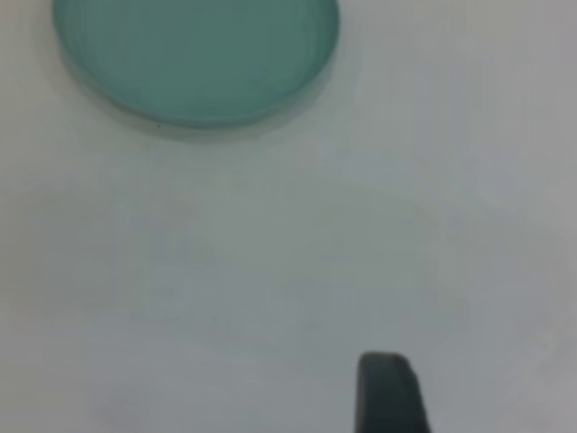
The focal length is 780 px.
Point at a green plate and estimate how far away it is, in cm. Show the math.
Pixel: (197, 17)
Edges: (53, 3), (338, 35)
Size in the image = sqrt((338 - 53)^2 + (35 - 3)^2) = 287 px
True size: about 20.6 cm
Depth = focal length * true size / size in the image = 780 * 20.6 / 287 = 56.0 cm
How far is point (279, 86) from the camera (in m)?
0.548
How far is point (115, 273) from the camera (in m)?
0.468
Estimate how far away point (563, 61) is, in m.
0.589
